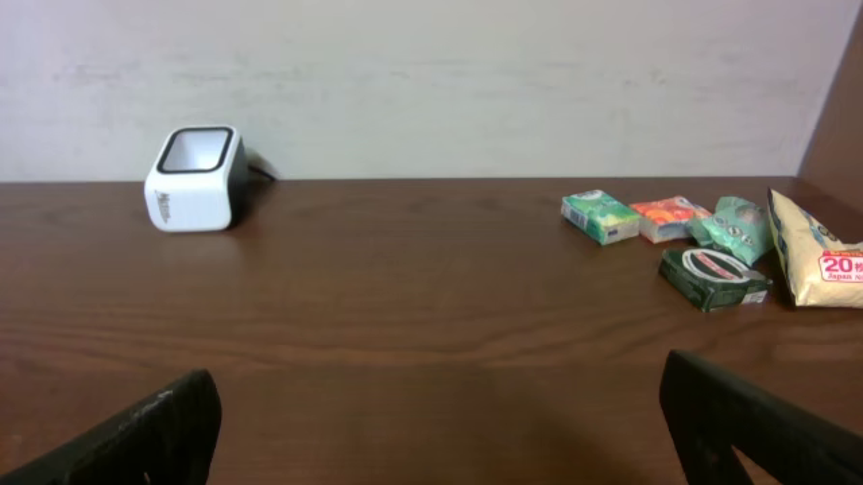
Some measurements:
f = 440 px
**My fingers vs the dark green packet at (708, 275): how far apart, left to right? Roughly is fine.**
Right by 25 centimeters.

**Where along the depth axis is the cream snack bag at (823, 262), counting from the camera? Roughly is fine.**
37 centimeters.

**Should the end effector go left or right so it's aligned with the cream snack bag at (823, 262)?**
Right.

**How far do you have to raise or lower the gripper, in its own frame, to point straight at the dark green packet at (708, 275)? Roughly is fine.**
Down by 12 centimeters.

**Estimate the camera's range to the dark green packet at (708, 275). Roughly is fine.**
38 centimeters.

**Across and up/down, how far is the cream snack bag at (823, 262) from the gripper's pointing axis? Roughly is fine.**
Right by 33 centimeters / down by 10 centimeters.

